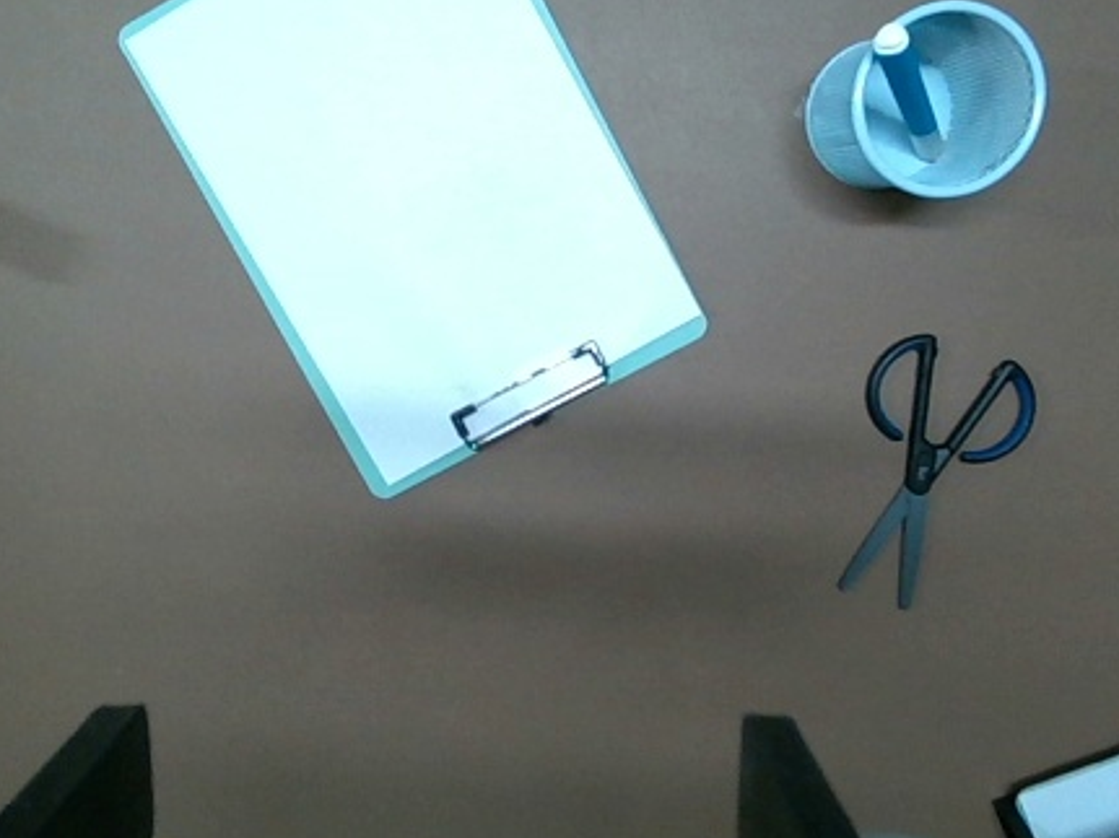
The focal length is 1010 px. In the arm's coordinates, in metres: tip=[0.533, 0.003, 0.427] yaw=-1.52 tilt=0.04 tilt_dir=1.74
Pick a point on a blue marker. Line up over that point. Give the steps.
Blue marker: pixel (902, 86)
Spot straight below the gripper: (523, 387)
Offset right in the image ~ 0.187 m
Offset up in the image ~ 0.155 m
Image right, in the arm's axes = (cos(yaw), sin(yaw)) = (cos(-1.52), sin(-1.52)) = (0.051, -0.999)
Image up, in the arm's axes = (-sin(yaw), cos(yaw)) = (0.999, 0.051)
Move = offset right * image right + offset up * image up = 0.187 * (0.051, -0.999) + 0.155 * (0.999, 0.051) = (0.164, -0.179) m
Goal = tip + move = (0.533, 0.003) + (0.164, -0.179) = (0.697, -0.176) m
Distance to move = sqrt(0.164**2 + (-0.179)**2) = 0.243 m
Lined up before moving (within 0.02 m)? 0.243 >= 0.02, so no
